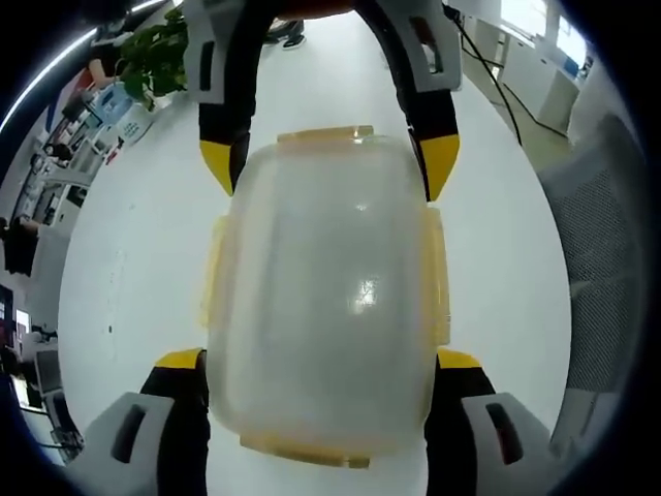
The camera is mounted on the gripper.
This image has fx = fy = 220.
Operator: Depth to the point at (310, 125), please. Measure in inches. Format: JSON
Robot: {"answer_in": 9}
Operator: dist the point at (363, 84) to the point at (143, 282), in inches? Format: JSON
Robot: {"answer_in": 16}
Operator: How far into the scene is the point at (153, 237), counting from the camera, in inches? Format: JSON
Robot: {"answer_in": 9}
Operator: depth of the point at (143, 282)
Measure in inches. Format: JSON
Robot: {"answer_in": 8}
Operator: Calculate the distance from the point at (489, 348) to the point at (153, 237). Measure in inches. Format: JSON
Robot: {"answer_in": 15}
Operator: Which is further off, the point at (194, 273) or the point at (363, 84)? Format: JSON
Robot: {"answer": "point at (363, 84)"}
